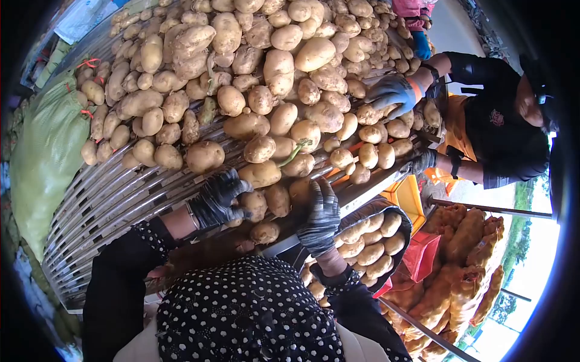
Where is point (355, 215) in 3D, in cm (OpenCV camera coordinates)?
(22.0, 10.9, 51.6)

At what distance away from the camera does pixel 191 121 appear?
1.140 feet

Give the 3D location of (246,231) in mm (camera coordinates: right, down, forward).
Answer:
(-77, 113, 387)

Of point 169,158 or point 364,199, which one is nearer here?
point 169,158

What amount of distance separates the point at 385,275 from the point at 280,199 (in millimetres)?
565

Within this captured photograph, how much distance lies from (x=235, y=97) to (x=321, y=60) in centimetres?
18.8

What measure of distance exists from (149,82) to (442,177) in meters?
1.062

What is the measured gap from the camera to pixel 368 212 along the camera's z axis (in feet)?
1.676

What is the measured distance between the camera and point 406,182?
2.594 feet

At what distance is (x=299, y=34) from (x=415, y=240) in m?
1.162

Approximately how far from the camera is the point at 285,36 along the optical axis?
26.6 cm

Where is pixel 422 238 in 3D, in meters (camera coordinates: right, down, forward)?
(0.840, 0.357, 0.833)

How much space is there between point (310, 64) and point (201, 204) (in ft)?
1.138

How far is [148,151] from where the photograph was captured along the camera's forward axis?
1.020 feet

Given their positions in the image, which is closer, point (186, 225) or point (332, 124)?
point (186, 225)

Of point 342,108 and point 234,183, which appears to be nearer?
point 234,183

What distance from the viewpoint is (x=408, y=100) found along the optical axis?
0.353 metres

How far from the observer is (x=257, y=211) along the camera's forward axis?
36.4 centimetres

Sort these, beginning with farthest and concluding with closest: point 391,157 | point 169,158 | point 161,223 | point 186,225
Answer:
point 391,157 → point 169,158 → point 186,225 → point 161,223

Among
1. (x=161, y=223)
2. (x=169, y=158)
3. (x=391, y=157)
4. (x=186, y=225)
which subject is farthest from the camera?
(x=391, y=157)

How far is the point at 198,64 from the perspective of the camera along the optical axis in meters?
0.282

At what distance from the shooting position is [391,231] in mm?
539

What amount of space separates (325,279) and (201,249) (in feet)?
0.933
